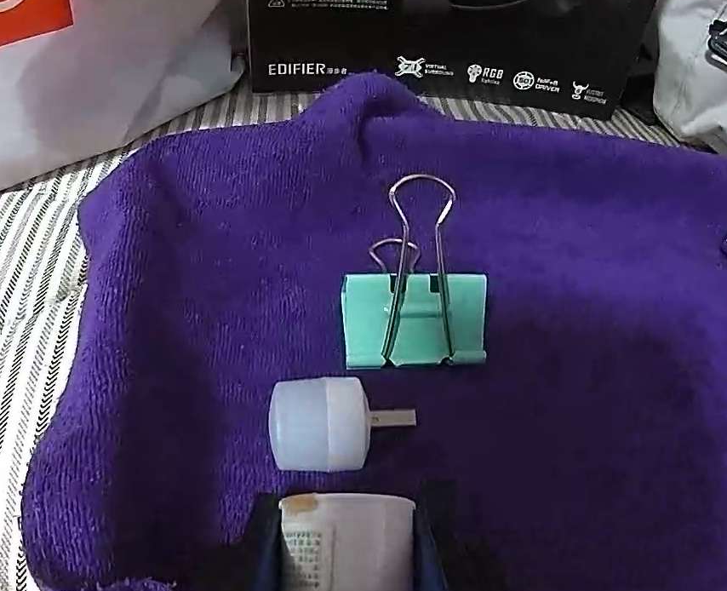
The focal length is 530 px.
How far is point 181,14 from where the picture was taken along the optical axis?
19.5 cm

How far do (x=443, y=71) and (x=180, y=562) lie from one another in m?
0.250

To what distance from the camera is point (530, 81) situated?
0.857ft

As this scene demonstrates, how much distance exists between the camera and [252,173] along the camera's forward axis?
0.165 metres

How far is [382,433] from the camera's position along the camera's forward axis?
0.136 metres

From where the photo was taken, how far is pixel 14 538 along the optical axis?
0.111 m

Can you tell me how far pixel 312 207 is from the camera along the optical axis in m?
0.172

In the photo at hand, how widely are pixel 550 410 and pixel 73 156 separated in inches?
8.54

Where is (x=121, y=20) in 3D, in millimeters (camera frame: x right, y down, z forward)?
(-89, -109, 165)

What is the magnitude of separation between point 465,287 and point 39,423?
5.30 inches

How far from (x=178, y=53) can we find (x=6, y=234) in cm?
10.9

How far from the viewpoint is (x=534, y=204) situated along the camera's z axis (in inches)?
7.71

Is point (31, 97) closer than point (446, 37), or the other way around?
point (31, 97)

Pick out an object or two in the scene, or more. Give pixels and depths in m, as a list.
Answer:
- purple towel (609, 468): 0.134 m
- green binder clip (414, 319): 0.146 m
- white round USB light (320, 426): 0.114 m
- white cylindrical container (346, 579): 0.088 m

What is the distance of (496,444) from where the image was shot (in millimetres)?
137

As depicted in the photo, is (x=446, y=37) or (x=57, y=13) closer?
(x=57, y=13)

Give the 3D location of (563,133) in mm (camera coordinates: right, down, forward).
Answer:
(77, -66, 188)

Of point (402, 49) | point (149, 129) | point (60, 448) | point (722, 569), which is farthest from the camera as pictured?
point (402, 49)
